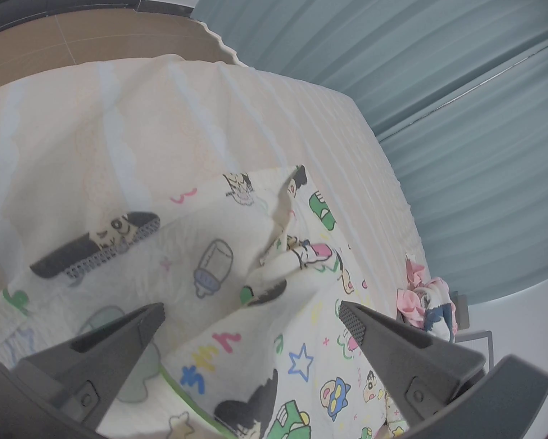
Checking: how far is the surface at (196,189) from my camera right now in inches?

4.8 in

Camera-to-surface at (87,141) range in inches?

2.9 in

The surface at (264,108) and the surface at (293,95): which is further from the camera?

the surface at (293,95)

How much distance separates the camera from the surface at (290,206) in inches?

7.2 in

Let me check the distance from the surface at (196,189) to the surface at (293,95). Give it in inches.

11.4 in

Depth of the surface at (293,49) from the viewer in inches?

35.1 in

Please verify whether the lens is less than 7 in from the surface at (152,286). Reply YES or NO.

YES

